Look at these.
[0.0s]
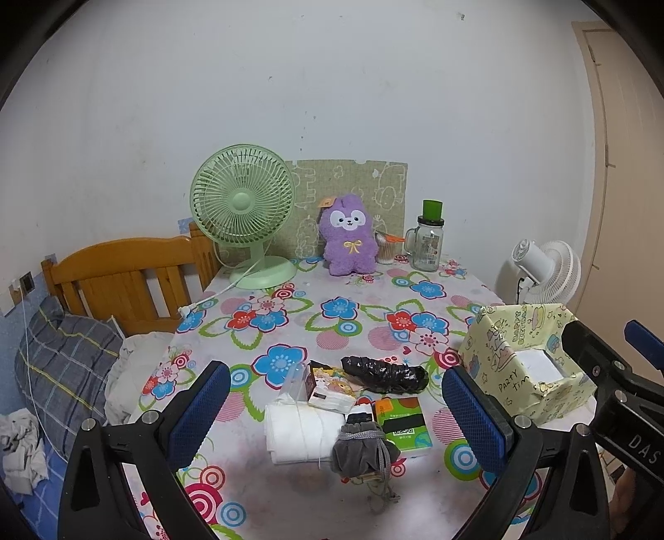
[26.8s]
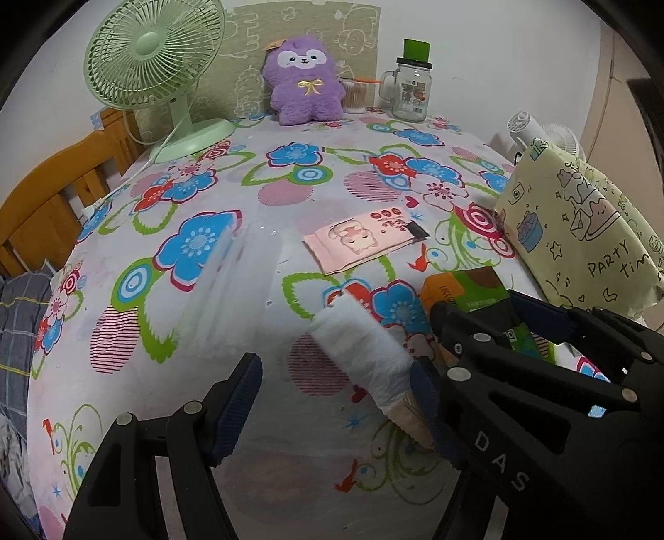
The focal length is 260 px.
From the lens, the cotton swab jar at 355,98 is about 0.413m away.
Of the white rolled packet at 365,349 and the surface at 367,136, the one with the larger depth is the surface at 367,136.
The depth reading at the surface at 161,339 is 0.135m.
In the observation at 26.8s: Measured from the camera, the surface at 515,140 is 0.508m away.
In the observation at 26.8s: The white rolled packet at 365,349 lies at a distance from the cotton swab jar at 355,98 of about 0.516m.
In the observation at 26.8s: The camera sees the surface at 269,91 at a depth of 0.416m.
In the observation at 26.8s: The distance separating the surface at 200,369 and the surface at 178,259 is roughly 0.100m.
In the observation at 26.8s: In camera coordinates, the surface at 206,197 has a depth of 0.231m.
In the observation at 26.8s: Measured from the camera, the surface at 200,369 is 0.125m away.
